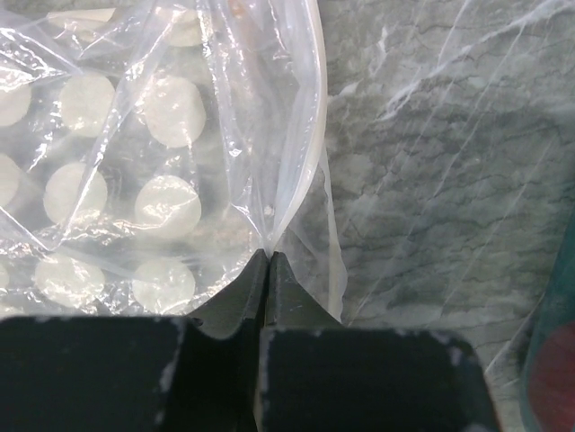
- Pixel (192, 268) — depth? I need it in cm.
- 17.3 centimeters
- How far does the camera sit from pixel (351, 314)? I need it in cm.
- 18.1 centimeters
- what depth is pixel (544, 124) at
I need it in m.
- 0.151 meters
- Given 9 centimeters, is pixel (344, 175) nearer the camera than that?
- no
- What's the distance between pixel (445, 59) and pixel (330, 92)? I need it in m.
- 0.050 meters
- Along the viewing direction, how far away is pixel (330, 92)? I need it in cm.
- 15.4 centimeters
